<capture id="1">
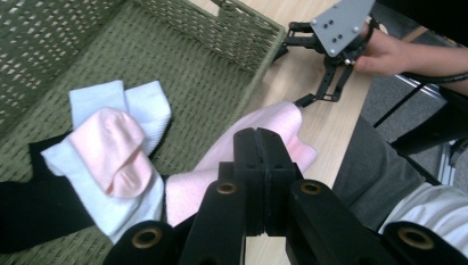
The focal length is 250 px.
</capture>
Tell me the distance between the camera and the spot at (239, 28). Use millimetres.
319

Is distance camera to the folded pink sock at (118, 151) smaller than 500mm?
Yes.

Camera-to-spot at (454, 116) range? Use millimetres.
472

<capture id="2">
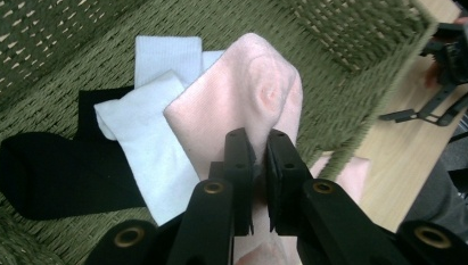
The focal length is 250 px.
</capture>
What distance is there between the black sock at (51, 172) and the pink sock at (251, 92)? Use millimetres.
214

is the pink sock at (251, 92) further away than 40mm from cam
Yes.

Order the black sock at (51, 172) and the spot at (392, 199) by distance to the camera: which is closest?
black sock at (51, 172)

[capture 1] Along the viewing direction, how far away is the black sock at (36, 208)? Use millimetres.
276

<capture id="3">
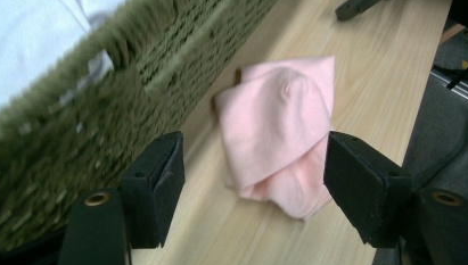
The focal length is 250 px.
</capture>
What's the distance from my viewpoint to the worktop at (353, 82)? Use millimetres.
238

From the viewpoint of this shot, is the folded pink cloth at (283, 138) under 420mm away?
Yes.

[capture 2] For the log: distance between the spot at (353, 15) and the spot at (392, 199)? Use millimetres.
237

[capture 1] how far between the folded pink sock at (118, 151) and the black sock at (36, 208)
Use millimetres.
117

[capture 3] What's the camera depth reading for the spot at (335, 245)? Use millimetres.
181

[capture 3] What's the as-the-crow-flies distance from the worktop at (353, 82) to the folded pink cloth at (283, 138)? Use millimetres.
117

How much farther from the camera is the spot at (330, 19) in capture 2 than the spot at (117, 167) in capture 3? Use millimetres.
165

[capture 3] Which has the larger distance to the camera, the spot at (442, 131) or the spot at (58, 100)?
spot at (442, 131)

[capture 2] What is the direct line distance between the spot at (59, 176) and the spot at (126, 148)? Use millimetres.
62

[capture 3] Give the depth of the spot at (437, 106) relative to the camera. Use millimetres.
322

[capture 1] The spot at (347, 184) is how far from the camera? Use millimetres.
465

